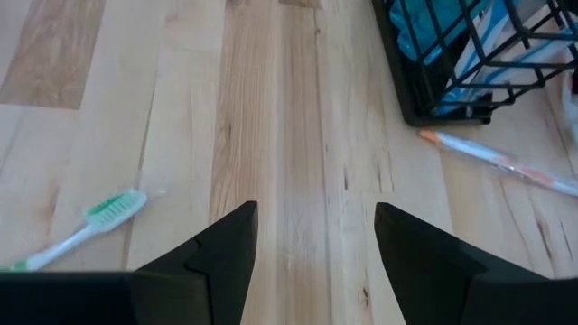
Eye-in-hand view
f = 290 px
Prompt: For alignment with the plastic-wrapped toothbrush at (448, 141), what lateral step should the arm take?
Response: 11.6 cm to the right

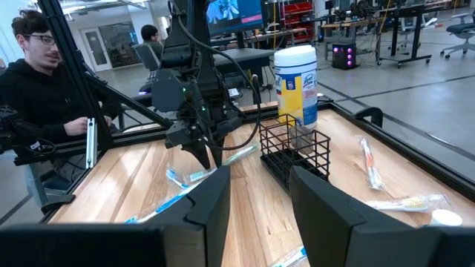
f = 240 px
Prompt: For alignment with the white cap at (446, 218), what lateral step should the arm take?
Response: 28.3 cm to the right

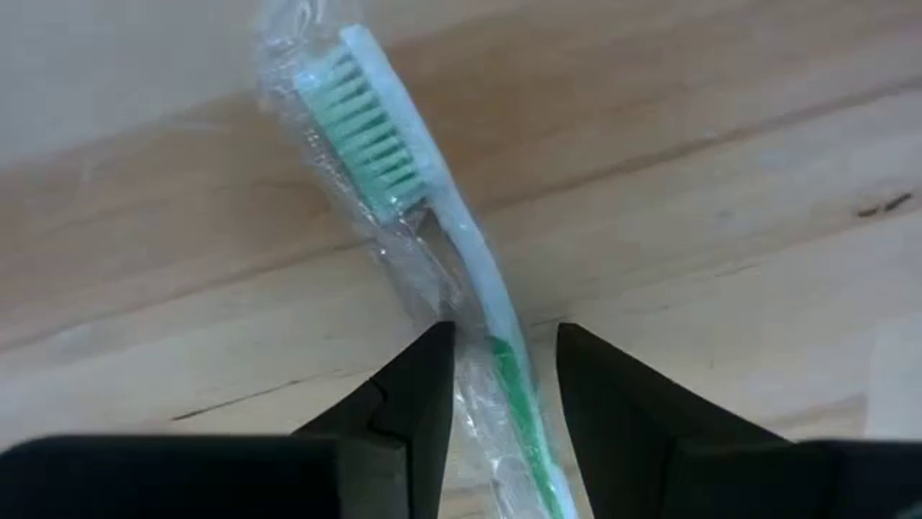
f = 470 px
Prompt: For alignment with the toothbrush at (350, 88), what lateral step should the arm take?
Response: 3.1 cm to the left

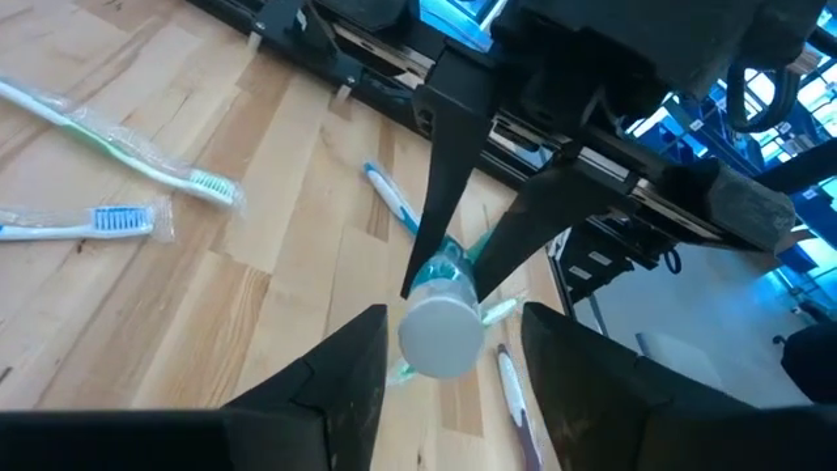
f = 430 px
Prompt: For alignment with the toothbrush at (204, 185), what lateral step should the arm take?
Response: 15.9 cm to the left

